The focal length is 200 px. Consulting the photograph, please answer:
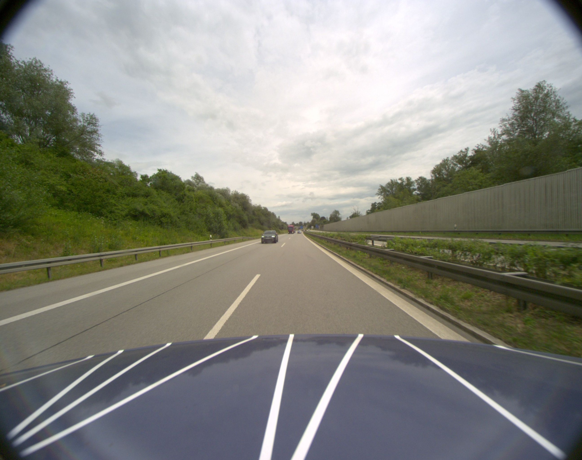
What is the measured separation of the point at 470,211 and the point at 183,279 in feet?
87.5

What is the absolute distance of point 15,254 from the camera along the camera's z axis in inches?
391

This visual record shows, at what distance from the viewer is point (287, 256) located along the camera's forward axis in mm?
12922

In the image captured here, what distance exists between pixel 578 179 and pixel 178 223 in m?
35.4

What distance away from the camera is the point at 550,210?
14.7 metres

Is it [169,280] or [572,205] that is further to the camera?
[572,205]

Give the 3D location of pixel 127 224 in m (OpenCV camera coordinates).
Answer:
(-15.48, -0.72, 19.21)

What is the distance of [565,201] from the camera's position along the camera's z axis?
545 inches

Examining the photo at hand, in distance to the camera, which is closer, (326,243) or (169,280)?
(169,280)

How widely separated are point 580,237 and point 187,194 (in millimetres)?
38261

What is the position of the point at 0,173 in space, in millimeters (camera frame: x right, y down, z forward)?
(-14906, -2976, 10427)

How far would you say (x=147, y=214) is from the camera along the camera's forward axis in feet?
70.4

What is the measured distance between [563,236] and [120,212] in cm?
3389

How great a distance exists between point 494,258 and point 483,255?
8.0 inches

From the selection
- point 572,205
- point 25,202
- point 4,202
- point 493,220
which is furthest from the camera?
point 493,220

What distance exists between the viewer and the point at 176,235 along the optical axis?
2443cm

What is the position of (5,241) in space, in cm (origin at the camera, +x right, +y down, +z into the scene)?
(-1440, 46, 1027)

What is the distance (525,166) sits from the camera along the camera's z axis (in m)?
18.3

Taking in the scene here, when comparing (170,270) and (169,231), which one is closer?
(170,270)

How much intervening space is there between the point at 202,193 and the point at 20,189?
32.1 meters

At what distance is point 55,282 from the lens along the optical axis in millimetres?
7515

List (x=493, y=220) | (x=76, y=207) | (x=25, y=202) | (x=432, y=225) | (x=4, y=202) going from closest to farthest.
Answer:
(x=4, y=202) → (x=25, y=202) → (x=76, y=207) → (x=493, y=220) → (x=432, y=225)

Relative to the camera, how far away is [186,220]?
2796 centimetres
